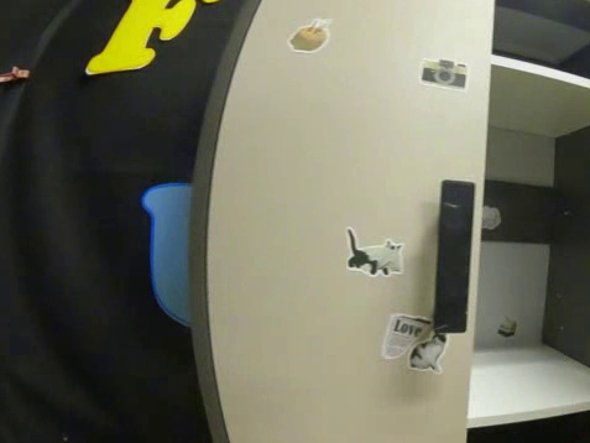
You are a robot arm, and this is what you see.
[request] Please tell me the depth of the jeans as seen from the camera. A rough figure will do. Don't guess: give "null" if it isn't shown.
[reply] null
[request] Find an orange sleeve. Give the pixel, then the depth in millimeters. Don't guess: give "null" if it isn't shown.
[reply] null
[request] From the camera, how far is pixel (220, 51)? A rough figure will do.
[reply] approx. 798 mm
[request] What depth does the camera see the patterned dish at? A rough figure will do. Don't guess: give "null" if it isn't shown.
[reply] null
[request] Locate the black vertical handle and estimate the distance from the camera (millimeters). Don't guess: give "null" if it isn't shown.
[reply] (454, 254), 307 mm
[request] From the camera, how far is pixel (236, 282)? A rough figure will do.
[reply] approx. 364 mm
